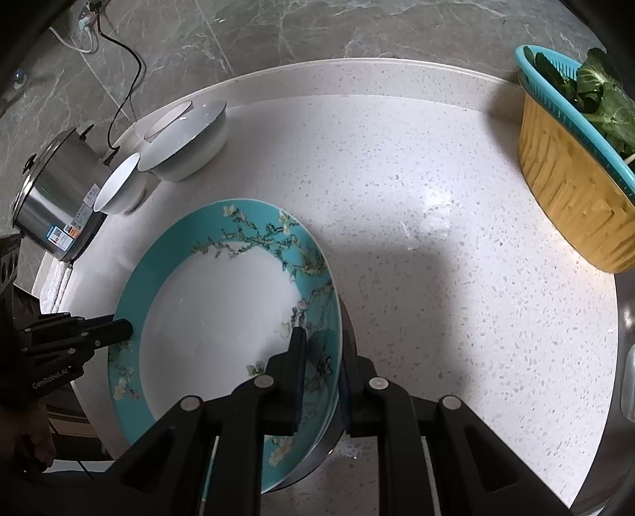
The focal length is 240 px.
Question: Is point (147, 396) in excess of 30 cm from the lens?
A: No B: Yes
Answer: A

Question: What is the distance between the camera and point (437, 172)?
A: 35.3 cm B: 12.9 cm C: 7.8 cm D: 21.3 cm
Answer: D

Question: Determine whether point (182, 391) is positioned at a distance of less than 23 cm from the camera.
A: No B: Yes
Answer: B

Question: How far is point (302, 247) located from point (147, 396)?
A: 18.5 cm B: 8.8 cm
Answer: A

Question: Which one is farther, camera-wise: point (145, 319) or point (513, 311)?
A: point (513, 311) B: point (145, 319)
Answer: B

Question: Estimate depth: point (302, 247).
A: 138.2 cm B: 15.4 cm C: 32.0 cm D: 66.5 cm
Answer: B

Question: Need depth of point (224, 463) from the camera.
A: 2.7 cm B: 4.5 cm C: 1.6 cm
Answer: B

